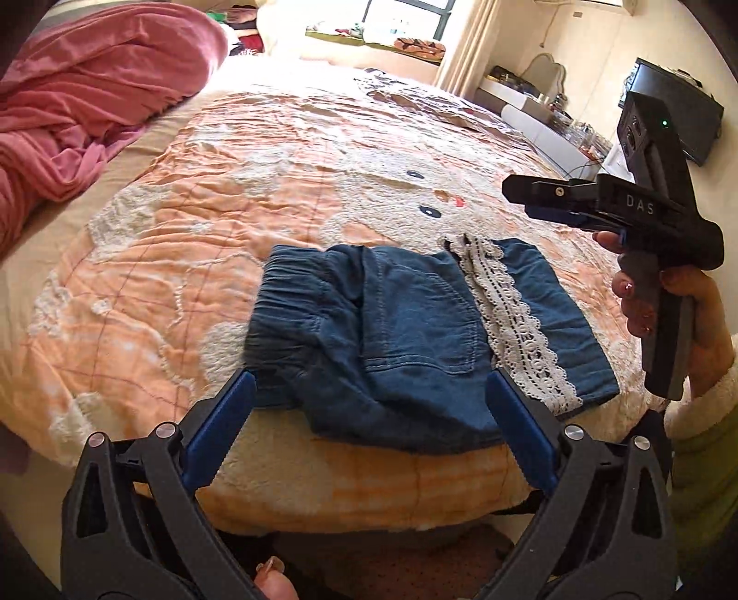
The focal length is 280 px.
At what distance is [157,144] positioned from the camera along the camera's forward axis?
368mm

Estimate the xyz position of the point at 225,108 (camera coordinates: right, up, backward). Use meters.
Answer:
(-0.338, 0.441, -0.503)

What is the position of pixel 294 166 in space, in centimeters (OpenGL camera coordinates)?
(-10.4, 18.1, -36.4)

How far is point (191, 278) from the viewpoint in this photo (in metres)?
0.21

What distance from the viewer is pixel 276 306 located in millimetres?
149

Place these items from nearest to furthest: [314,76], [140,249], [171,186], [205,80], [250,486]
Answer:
1. [250,486]
2. [140,249]
3. [171,186]
4. [205,80]
5. [314,76]

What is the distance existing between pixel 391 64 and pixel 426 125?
7.562 feet

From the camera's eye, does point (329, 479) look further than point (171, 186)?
No

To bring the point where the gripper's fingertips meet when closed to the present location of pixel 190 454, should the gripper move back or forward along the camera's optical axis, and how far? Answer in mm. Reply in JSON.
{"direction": "back", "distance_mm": 71}

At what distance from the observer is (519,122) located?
5.703ft

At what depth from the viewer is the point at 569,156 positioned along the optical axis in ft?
4.34

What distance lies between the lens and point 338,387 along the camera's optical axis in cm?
14.2

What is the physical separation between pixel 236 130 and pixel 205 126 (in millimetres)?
85

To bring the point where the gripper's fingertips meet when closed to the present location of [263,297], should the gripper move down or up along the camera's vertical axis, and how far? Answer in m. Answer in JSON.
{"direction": "up", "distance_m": 0.033}

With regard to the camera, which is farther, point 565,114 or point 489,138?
point 565,114

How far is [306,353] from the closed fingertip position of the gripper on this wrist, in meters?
0.03

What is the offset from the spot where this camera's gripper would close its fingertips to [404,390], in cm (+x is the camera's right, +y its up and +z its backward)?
(2.0, -1.8, -1.8)

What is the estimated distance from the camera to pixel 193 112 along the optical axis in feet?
1.56

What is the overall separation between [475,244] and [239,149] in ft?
1.25

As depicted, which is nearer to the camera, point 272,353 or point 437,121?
point 272,353

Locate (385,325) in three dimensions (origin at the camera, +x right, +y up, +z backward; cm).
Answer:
(1.1, -1.9, -17.7)

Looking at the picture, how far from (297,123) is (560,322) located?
0.57 meters

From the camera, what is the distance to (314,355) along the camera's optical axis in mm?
144

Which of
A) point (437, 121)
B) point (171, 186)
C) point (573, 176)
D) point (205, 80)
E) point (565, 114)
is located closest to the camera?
point (171, 186)

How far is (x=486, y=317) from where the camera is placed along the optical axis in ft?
0.78

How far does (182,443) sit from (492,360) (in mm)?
218

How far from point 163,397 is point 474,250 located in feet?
0.99
